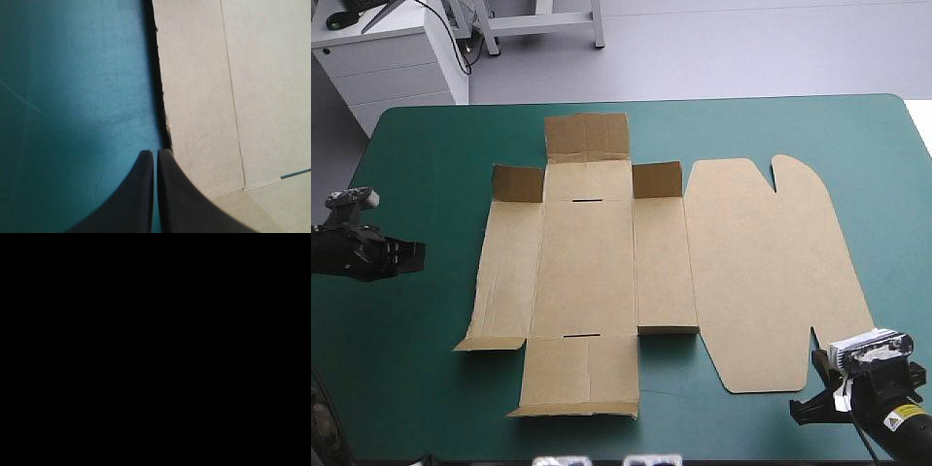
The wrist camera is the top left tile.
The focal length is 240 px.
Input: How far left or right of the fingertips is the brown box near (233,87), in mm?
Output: 97 mm to the right.
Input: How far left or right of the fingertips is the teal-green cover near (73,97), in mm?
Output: 76 mm to the left.
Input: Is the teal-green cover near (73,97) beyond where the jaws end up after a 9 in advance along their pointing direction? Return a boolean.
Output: False
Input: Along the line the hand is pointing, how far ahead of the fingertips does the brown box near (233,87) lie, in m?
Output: ~0.178 m.
